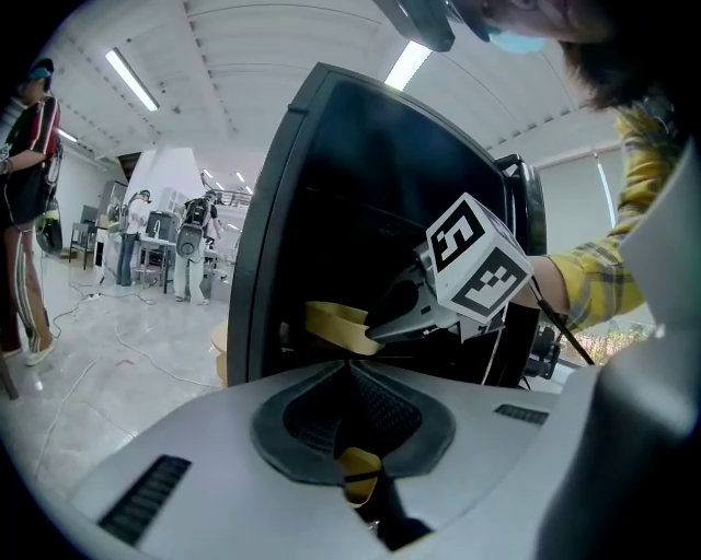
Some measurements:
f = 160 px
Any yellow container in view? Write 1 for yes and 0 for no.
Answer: 1
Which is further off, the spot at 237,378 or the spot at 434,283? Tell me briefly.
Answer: The spot at 434,283, I'd say.
